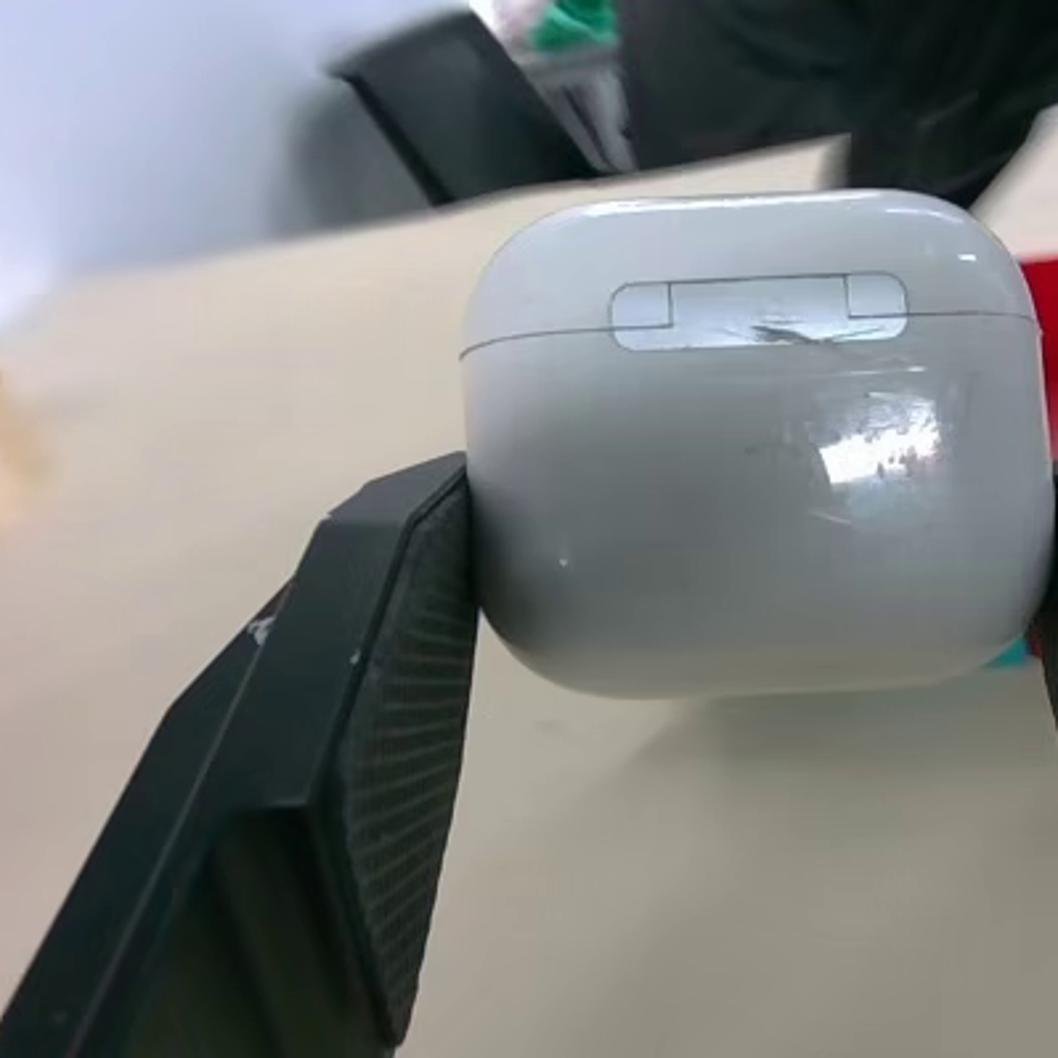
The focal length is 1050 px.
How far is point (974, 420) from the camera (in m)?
0.089
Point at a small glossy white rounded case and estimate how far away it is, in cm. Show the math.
Pixel: (762, 468)
Opposite edges: (469, 458), (1044, 431)
Span in the image = √((1044 - 469)² + (458 - 431)²) = 576 px
Physical span ≈ 5.0 cm
Depth = focal length × physical span / span in the image = 1050 × 5.0 / 576 = 9.1 cm
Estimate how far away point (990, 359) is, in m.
0.090
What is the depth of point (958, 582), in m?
0.089
